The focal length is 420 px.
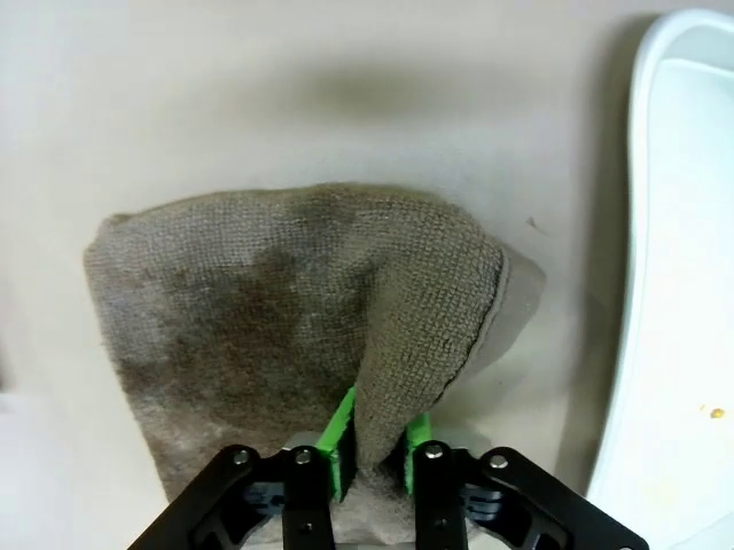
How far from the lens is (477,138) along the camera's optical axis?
0.127 m

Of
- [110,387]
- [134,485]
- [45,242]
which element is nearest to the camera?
[45,242]

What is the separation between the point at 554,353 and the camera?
0.503 feet

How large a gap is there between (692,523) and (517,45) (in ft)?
1.122

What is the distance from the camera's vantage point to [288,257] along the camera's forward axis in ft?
0.434

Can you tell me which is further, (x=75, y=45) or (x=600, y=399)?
(x=600, y=399)

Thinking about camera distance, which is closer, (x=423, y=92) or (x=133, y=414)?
(x=423, y=92)

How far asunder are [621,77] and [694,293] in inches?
3.86

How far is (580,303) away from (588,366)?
3.0cm

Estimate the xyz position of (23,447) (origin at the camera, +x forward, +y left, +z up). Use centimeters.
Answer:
(17.2, 20.3, -9.6)

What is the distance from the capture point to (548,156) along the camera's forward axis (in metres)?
0.129

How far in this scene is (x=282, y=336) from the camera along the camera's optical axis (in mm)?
142

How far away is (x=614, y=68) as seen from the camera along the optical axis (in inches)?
4.64

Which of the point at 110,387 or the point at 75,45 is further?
the point at 110,387

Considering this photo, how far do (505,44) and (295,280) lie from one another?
105 millimetres

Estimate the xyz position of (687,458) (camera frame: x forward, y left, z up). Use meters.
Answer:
(0.179, -0.189, -0.104)

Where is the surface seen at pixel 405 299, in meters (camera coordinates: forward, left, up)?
(0.121, -0.011, -0.005)

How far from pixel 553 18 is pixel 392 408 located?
0.459 feet

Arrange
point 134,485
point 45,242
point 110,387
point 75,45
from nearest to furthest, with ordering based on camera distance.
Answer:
point 75,45
point 45,242
point 110,387
point 134,485

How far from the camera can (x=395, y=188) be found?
132mm

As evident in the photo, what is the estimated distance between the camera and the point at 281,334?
0.142m

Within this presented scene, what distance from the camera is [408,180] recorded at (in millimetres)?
131
